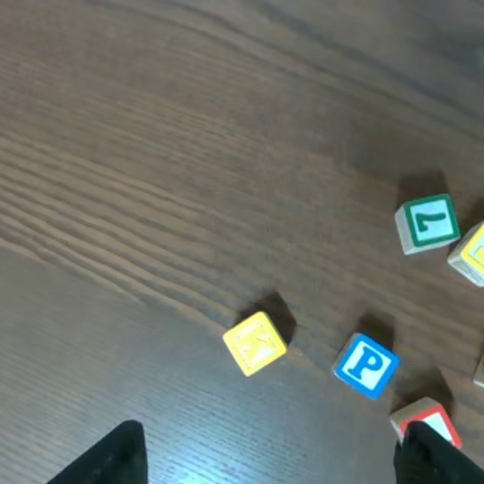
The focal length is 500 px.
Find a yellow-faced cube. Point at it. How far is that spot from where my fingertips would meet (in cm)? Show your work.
Where the fingertips would meet: pixel (262, 450), depth ≈ 9.5 cm
Yellow-faced cube: pixel (255, 343), depth ≈ 31.1 cm
Forward = object depth - fingertip depth = 31.1 - 9.5 = 21.6 cm
Right of the fingertips ≈ -0.7 cm
Down from the fingertips ≈ 0.9 cm
Total distance = √(forward² + right² + down²) = √(21.6² + (-0.7)² + 0.9²) = 21.6 cm
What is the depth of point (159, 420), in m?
0.34
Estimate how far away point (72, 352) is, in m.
0.35
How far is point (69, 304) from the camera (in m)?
0.35
